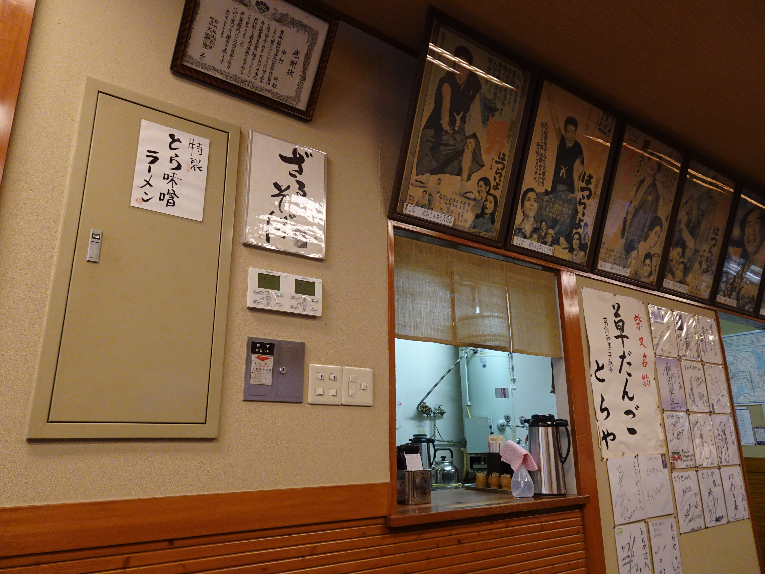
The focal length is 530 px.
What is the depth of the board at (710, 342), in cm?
317.4
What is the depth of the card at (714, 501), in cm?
280.0
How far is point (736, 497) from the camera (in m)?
2.938
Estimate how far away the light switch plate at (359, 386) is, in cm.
170.7
